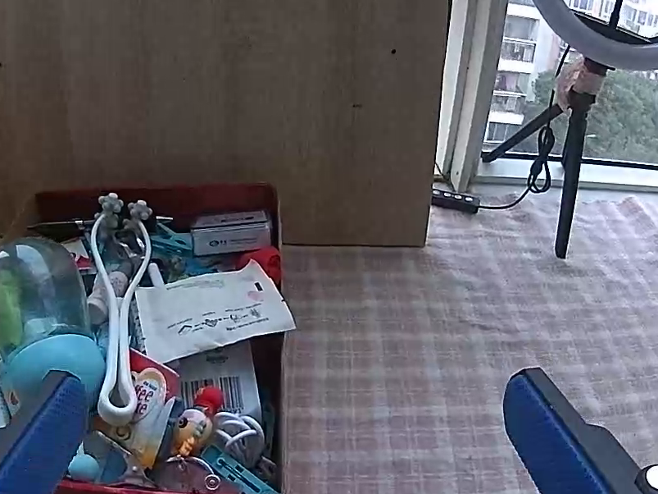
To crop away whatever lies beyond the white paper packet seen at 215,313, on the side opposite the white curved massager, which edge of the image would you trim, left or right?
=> right
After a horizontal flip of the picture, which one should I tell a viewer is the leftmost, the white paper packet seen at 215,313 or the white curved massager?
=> the white paper packet
